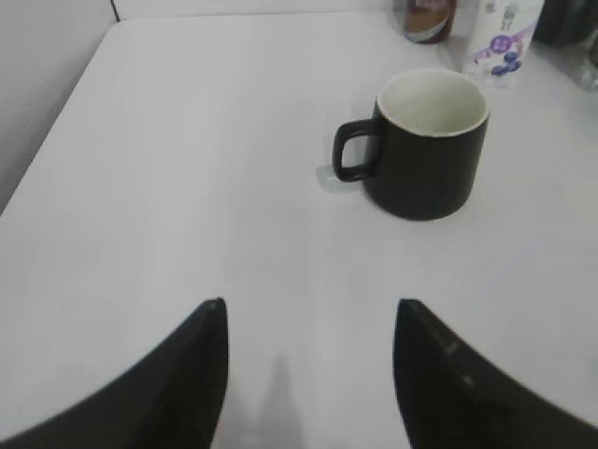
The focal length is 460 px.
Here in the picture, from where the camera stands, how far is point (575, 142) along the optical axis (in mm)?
418

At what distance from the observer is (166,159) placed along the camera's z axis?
16.55 inches

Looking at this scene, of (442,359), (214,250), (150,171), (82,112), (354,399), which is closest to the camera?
(442,359)

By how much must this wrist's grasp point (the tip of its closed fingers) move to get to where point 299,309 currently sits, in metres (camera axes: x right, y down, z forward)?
(-0.002, 0.033, 0.193)

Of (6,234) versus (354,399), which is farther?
(6,234)

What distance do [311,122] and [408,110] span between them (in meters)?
0.113

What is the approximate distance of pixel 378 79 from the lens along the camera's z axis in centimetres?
49.7

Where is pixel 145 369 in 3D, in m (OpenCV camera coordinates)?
(-0.028, 0.029, 0.083)

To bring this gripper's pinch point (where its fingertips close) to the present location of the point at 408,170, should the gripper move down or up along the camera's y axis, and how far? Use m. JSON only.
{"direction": "up", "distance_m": 0.062}

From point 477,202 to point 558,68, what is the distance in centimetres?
23.4

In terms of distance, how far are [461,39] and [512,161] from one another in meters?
0.212

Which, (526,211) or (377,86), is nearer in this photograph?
(526,211)

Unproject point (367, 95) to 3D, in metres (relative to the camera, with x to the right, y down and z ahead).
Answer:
(0.071, -0.117, 0.478)

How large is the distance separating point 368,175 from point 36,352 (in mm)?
262

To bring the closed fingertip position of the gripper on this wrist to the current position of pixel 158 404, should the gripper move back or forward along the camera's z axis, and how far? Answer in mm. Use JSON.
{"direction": "back", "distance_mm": 48}

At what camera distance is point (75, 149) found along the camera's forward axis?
0.432 m

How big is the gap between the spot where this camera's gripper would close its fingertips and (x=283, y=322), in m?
0.192

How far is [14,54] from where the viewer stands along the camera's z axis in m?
0.436

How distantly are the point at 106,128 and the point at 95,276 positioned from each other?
0.579ft

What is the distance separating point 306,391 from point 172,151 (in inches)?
9.98

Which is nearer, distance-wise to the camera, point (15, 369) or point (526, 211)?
point (15, 369)

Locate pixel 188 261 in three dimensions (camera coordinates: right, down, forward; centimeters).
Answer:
(-8.3, 3.9, 34.3)

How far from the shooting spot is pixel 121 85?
19.73 inches

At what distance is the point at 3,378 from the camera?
0.288 meters

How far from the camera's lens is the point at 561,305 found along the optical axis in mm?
310

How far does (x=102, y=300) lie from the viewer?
32.3 centimetres

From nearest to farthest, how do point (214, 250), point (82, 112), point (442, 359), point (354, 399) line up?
point (442, 359)
point (354, 399)
point (214, 250)
point (82, 112)
